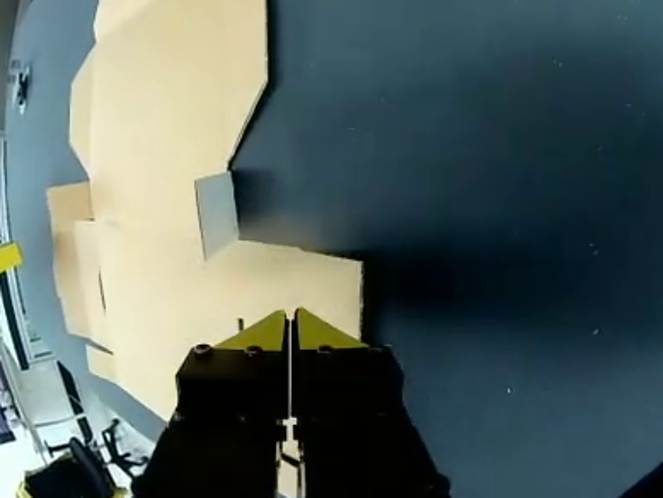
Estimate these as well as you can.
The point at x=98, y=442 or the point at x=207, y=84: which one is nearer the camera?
The point at x=207, y=84
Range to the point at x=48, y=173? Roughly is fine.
353 millimetres
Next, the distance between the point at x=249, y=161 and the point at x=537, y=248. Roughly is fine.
143 millimetres
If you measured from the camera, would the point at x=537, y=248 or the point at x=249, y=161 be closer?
The point at x=537, y=248
